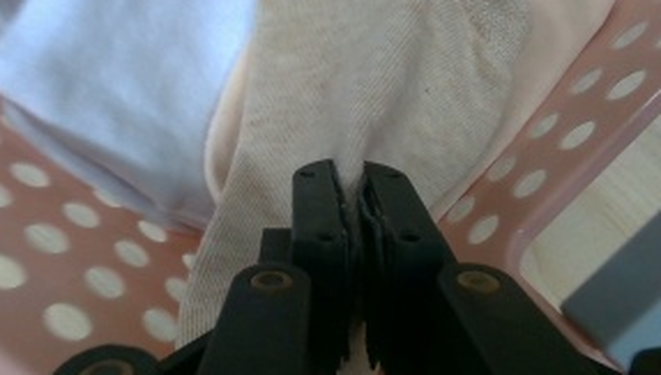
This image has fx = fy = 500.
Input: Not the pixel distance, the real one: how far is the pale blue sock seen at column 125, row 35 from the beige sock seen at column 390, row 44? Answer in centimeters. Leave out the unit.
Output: 6.4
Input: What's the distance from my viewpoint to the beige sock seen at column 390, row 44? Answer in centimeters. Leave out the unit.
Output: 11.3
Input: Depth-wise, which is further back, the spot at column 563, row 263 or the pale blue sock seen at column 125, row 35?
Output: spot at column 563, row 263
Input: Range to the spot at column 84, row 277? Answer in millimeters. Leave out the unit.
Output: 101
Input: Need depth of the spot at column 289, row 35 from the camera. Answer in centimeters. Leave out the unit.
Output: 12.0
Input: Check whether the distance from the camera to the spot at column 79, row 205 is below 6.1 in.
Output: yes
